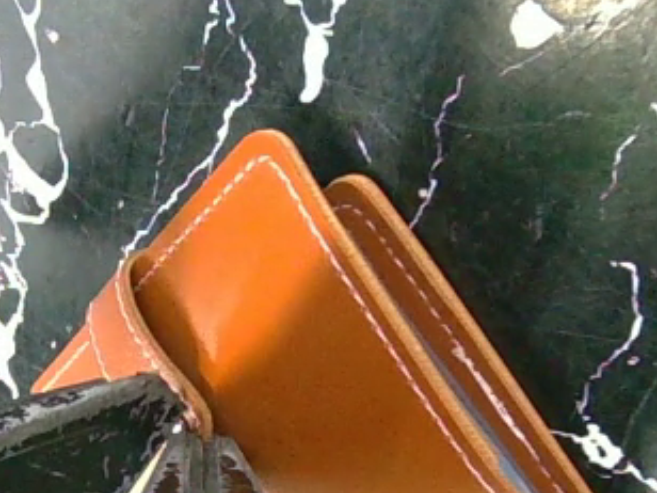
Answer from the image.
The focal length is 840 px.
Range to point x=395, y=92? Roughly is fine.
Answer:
12 cm
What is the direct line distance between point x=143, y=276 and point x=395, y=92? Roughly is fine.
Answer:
5 cm
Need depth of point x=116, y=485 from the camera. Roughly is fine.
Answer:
13 cm
